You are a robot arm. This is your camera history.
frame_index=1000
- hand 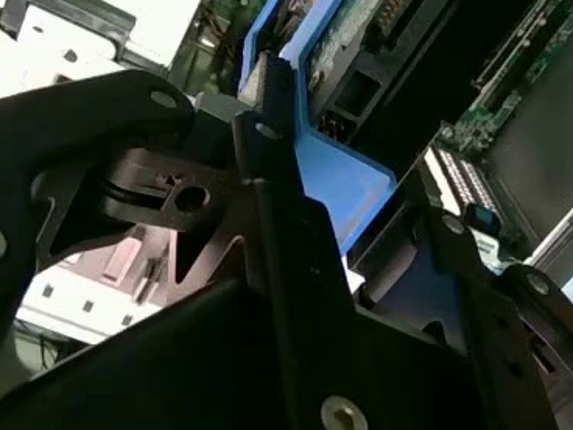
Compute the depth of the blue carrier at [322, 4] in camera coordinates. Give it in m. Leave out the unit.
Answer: 0.151
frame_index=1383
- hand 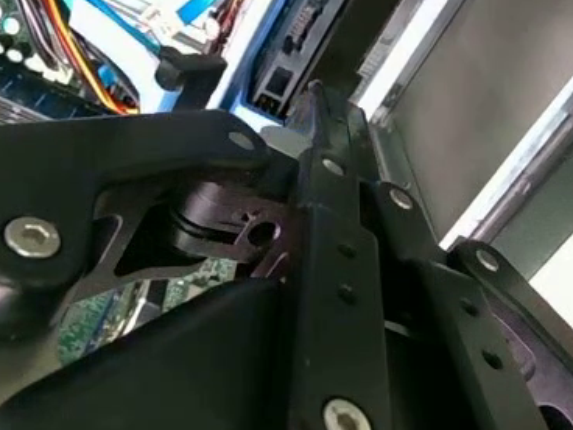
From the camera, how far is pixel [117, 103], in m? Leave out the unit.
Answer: 0.280
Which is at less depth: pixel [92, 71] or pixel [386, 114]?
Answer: pixel [92, 71]
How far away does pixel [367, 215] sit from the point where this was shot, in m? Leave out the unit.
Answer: 0.122
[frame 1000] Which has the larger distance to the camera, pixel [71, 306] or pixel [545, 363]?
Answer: pixel [71, 306]
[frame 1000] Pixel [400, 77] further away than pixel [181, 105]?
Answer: Yep.
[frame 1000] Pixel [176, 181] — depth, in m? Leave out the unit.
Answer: 0.104
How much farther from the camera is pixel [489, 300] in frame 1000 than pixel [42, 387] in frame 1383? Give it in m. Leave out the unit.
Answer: 0.039
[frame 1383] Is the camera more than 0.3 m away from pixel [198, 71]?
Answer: Nope.
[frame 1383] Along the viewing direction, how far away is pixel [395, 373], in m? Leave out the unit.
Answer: 0.088
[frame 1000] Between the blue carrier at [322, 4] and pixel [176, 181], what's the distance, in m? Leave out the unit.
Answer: 0.072
